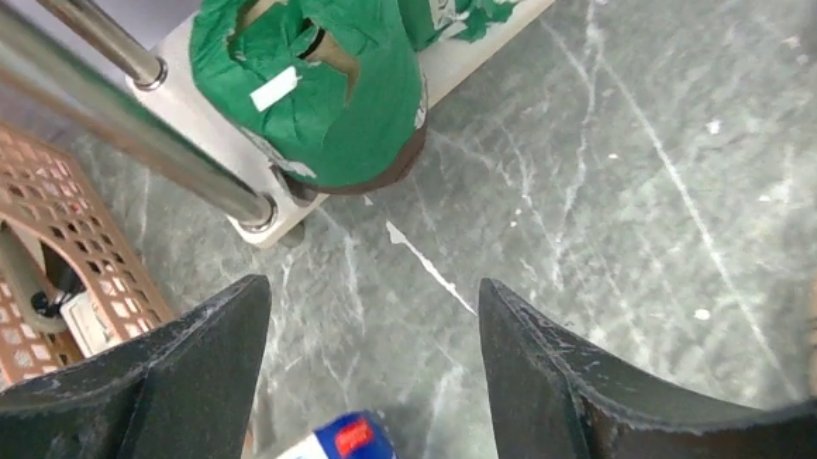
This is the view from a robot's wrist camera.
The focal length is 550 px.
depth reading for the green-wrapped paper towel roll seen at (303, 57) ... 28 cm
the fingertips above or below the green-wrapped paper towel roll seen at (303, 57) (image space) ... below
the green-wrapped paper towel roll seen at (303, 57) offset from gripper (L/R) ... left 5 cm
